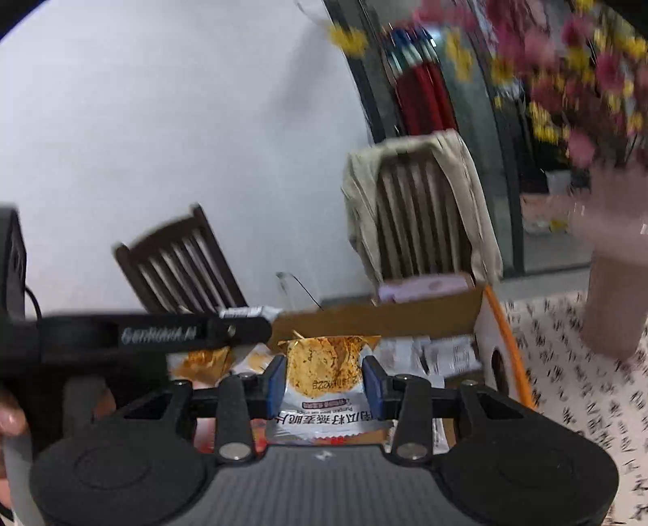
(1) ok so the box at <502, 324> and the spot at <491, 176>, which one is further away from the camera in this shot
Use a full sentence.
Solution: Of the pair the box at <502, 324> and the spot at <491, 176>, the one farther out is the spot at <491, 176>.
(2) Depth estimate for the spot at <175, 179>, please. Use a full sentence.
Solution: Seen from the camera, the spot at <175, 179> lies at a depth of 3.0 ft.
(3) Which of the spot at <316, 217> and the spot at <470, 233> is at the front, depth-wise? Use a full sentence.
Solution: For the spot at <316, 217> versus the spot at <470, 233>, closer to the camera is the spot at <470, 233>.
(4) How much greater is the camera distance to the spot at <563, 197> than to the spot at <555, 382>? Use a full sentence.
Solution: The camera's distance to the spot at <563, 197> is greater than its distance to the spot at <555, 382> by 6.9 ft.
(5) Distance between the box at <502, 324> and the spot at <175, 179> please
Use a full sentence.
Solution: Taking depth into account, the box at <502, 324> and the spot at <175, 179> are 3.5 ft apart.
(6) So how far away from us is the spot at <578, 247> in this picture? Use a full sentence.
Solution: The spot at <578, 247> appears at a camera distance of 5.5 ft.
